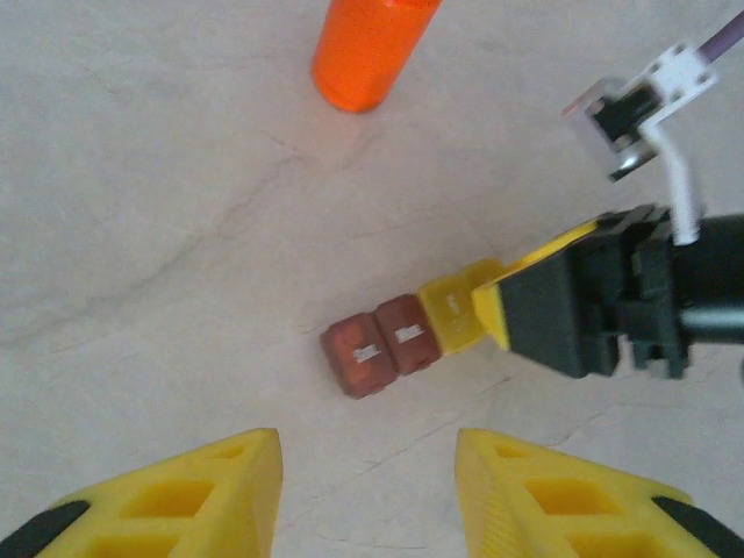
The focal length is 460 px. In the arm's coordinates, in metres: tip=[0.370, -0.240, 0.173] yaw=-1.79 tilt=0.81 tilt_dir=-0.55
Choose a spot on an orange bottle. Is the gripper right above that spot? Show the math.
Orange bottle: pixel (367, 41)
Spot straight below the gripper: (269, 435)
Offset right in the picture ≈ 0.031 m
Offset up in the picture ≈ 0.194 m
Picture right, in the arm's axes = (cos(yaw), sin(yaw)) = (cos(-1.79), sin(-1.79)) = (-0.217, -0.976)
Picture up, in the arm's axes = (-sin(yaw), cos(yaw)) = (0.976, -0.217)
Move = offset right × picture right + offset up × picture up = 0.031 × (-0.217, -0.976) + 0.194 × (0.976, -0.217) = (0.183, -0.072) m
New position = tip + move = (0.370, -0.240) + (0.183, -0.072) = (0.553, -0.312) m
Distance to move = √(0.183² + (-0.072)²) = 0.197 m
Lined up (within 0.02 m)? 0.197 ≥ 0.02, so no
